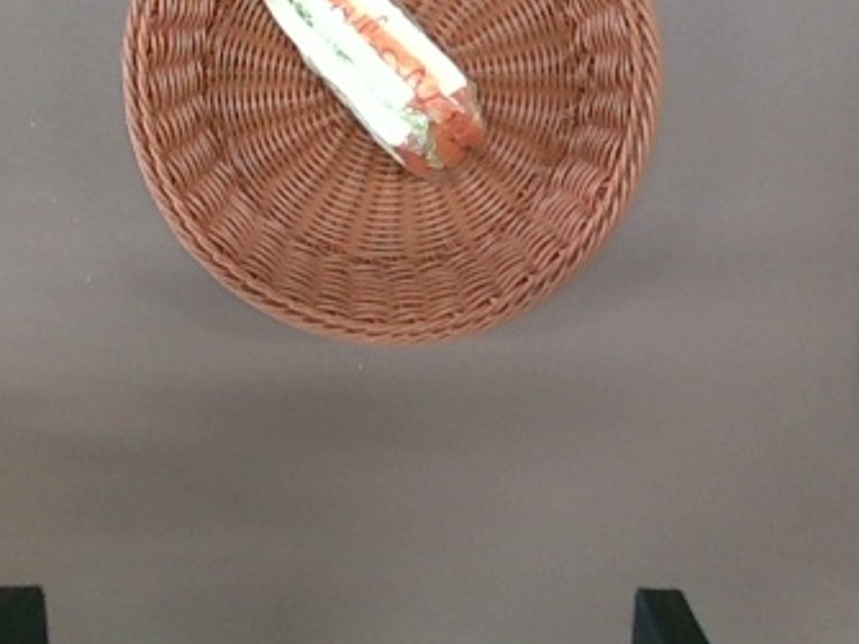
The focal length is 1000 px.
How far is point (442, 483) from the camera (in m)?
0.656
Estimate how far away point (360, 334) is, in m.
0.573
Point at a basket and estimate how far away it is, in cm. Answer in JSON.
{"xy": [214, 170], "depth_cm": 58.7}
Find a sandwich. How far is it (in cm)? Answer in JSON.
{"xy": [370, 57], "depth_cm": 49.5}
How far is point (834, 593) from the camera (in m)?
0.677
